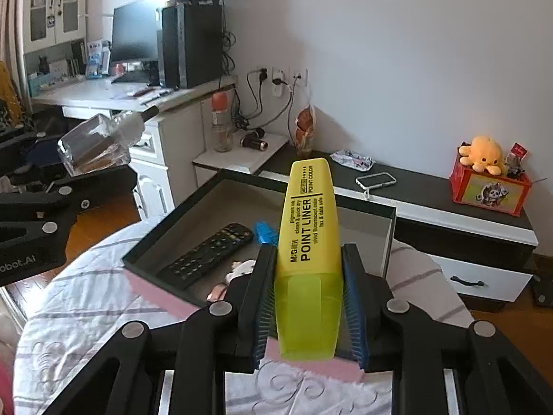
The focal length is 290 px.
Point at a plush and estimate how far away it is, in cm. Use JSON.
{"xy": [484, 153], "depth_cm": 95.0}
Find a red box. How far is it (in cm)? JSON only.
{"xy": [498, 193], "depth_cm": 97.8}
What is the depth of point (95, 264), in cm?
31.3
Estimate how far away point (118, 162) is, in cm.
14.0
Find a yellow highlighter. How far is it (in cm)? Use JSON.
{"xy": [307, 266], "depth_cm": 10.0}
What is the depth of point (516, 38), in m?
0.857
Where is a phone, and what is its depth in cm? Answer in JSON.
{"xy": [373, 181], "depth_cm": 115.7}
